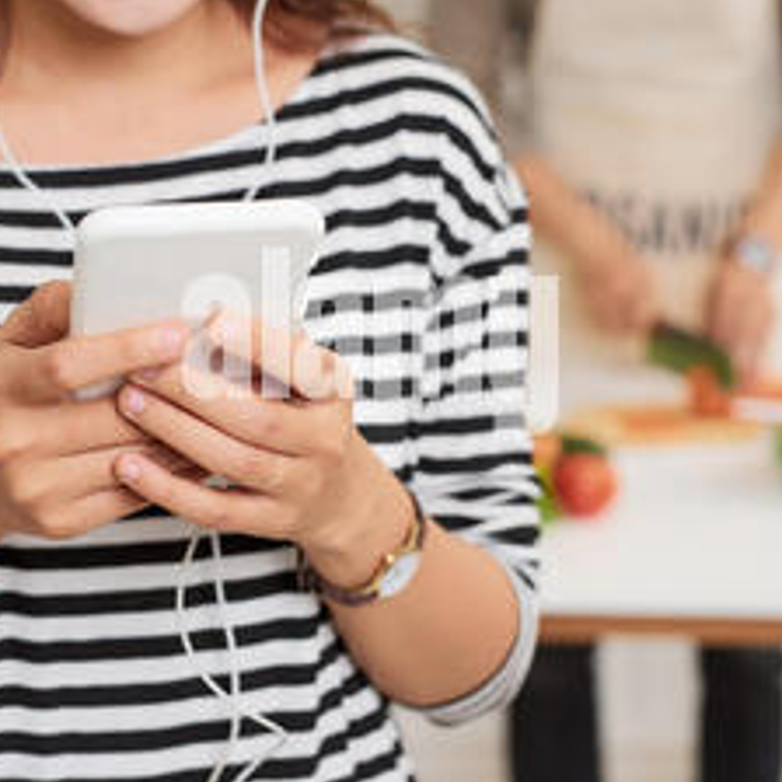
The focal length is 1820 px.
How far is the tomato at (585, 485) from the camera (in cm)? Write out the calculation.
Edge pixels: (585, 452), (585, 519)
Physical span: about 4.8 cm
Apparent span = 519 - 452 = 67 px
Distance from the camera = focal length * physical span / apparent span = 1820 * 4.8 / 67 = 130.4 cm
